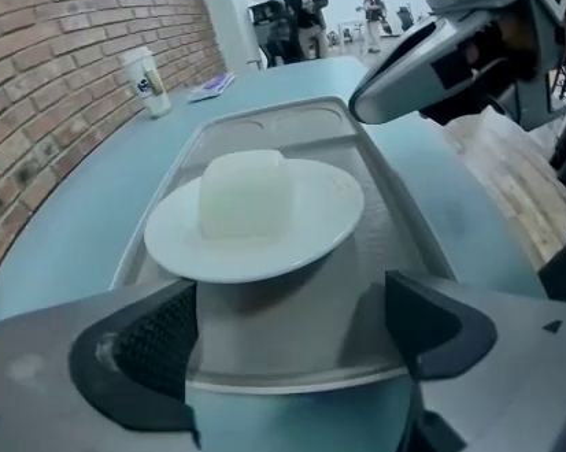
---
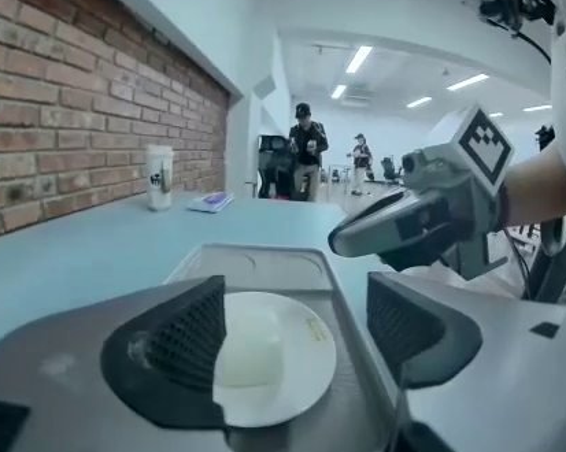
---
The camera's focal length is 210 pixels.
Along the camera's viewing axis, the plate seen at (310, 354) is 19.7 cm out.
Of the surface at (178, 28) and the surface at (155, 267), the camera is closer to the surface at (155, 267).
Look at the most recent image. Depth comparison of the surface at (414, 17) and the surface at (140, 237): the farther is the surface at (414, 17).
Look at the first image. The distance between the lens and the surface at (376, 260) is 12.9 cm.
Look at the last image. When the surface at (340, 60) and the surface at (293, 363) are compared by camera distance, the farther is the surface at (340, 60).
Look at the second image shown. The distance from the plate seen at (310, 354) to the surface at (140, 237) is 41.6 cm.
